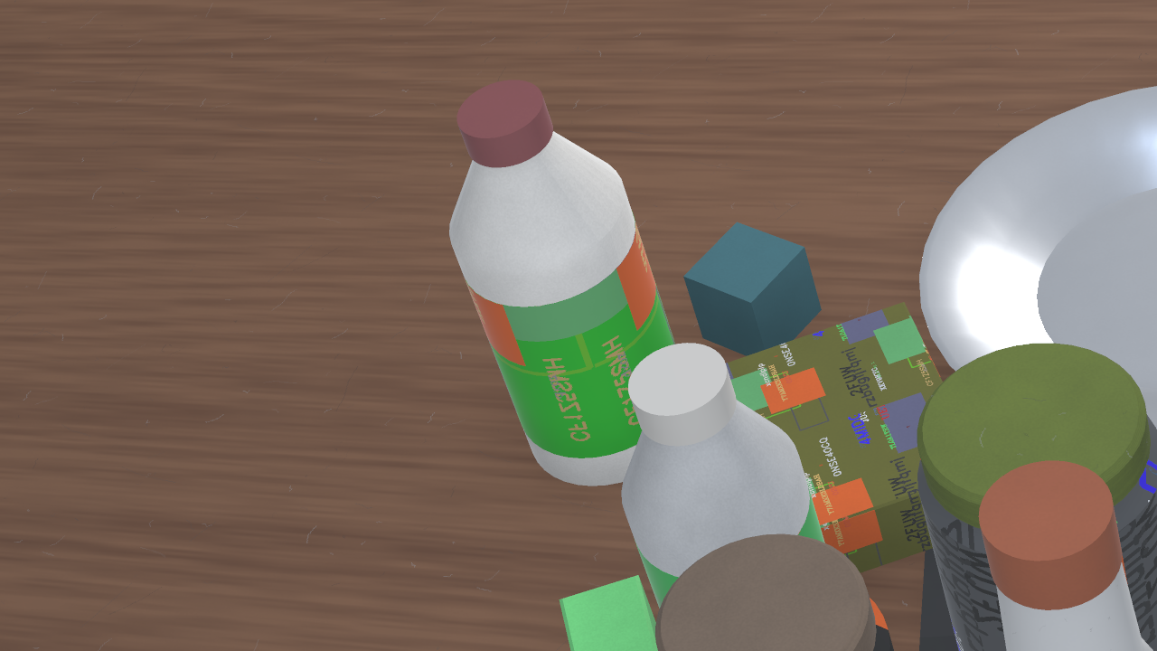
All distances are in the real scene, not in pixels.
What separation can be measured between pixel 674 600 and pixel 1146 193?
1.124 feet

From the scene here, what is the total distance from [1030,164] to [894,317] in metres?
0.10

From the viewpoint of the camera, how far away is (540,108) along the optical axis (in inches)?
35.07

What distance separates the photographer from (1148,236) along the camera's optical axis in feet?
3.23

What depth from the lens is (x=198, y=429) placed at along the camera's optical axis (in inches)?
41.53

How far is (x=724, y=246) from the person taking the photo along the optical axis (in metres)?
1.00

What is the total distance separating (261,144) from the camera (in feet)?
3.87

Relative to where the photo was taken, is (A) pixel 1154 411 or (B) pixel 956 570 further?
(A) pixel 1154 411

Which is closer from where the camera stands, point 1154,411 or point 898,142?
point 1154,411

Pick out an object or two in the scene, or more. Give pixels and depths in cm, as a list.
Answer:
- cube [752, 291]: 98.1 cm

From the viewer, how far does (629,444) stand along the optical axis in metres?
0.96

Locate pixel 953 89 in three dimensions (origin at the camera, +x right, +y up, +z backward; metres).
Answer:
(0.152, 0.096, -1.086)

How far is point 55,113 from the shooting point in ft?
4.07

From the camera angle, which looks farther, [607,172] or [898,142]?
[898,142]

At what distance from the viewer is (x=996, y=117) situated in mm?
1067

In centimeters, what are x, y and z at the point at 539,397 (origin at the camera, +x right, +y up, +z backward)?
(-1.4, -2.5, -95.0)

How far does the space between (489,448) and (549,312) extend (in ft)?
0.34
